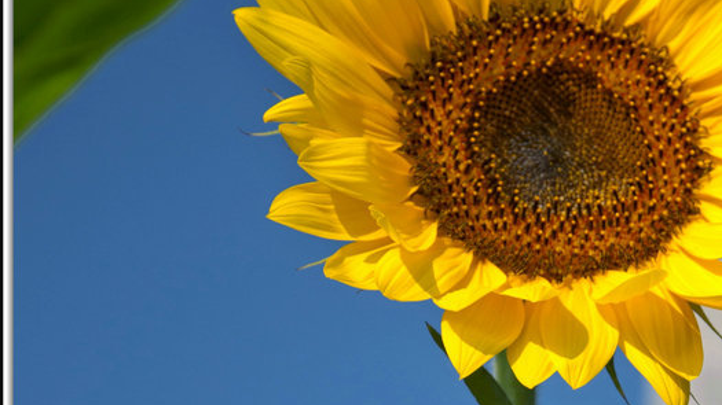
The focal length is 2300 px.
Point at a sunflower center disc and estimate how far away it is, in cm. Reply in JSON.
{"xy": [552, 142], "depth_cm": 67.7}
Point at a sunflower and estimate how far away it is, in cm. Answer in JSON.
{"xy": [553, 96], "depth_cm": 68.3}
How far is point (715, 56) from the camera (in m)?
0.67
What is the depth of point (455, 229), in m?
0.62
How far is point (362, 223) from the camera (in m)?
0.61
